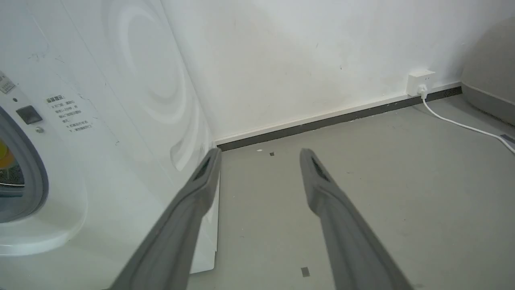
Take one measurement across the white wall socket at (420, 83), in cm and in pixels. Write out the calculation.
True size ≈ 10.2 cm
Edges: (407, 81), (433, 85)
Size in the image = sqrt((433 - 407)^2 + (85 - 81)^2) = 26 px
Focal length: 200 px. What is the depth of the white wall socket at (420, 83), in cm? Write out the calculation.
Depth = focal length * true size / size in the image = 200 * 10.2 / 26 = 78.5 cm
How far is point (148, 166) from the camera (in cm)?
30.5
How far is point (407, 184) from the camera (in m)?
0.579
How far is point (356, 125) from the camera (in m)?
0.839
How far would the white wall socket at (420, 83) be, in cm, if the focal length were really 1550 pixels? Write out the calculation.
Depth = focal length * true size / size in the image = 1550 * 10.2 / 26 = 608.1 cm
